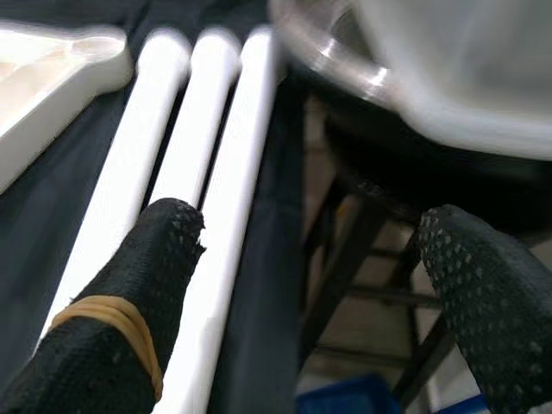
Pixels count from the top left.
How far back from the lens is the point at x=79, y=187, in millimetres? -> The depth of the point at x=79, y=187 is 280 mm.
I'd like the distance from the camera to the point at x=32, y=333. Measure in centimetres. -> The distance from the camera to the point at x=32, y=333 is 20 cm.
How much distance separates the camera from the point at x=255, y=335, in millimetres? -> The distance from the camera to the point at x=255, y=335 is 226 mm.
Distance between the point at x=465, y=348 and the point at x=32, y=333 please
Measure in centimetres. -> The vector from the point at x=465, y=348 to the point at x=32, y=333 has a length of 23 cm.
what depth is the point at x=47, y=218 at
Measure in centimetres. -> The point at x=47, y=218 lies at roughly 26 cm from the camera.
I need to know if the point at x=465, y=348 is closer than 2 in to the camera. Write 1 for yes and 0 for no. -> 0
